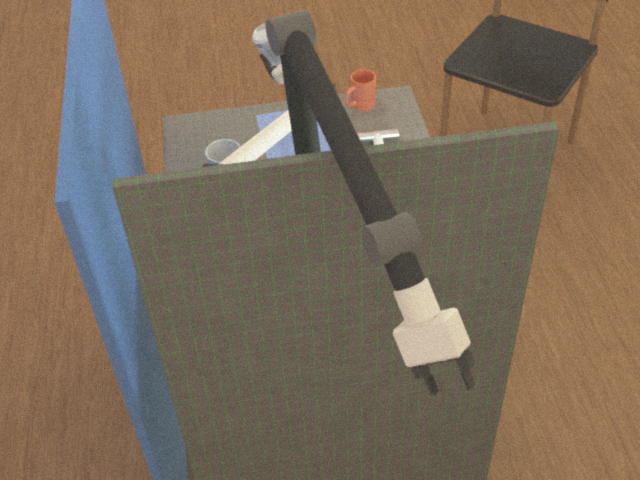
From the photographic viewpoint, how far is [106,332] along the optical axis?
155.1 cm

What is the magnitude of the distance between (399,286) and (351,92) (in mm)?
1182

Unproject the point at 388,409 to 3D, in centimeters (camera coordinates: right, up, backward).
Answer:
(14.9, -36.9, -187.7)

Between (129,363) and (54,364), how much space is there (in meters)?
1.184

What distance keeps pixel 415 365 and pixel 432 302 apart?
0.328ft

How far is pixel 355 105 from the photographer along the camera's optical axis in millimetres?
2317

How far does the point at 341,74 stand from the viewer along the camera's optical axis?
3.827 m

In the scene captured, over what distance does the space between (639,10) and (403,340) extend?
3414mm

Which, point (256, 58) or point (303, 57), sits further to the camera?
point (256, 58)

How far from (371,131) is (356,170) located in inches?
38.56

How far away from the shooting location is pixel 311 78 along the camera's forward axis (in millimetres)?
1349

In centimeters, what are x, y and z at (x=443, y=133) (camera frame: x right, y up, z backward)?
(46.7, 40.3, -326.1)

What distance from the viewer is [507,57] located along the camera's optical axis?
3.076 meters

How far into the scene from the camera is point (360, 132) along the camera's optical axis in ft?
7.282

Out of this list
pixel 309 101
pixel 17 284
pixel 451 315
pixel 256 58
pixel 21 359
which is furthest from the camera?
pixel 256 58

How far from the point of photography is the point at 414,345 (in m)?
1.235

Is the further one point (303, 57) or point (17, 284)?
point (17, 284)

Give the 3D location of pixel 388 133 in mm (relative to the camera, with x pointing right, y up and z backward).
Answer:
(176, 273, -2212)

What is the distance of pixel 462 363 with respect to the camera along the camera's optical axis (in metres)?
1.220

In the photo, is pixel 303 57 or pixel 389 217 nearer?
pixel 389 217

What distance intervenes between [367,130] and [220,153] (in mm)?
397

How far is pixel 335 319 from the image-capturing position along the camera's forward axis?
5.339 feet

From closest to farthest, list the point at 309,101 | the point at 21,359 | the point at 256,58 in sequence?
the point at 309,101
the point at 21,359
the point at 256,58
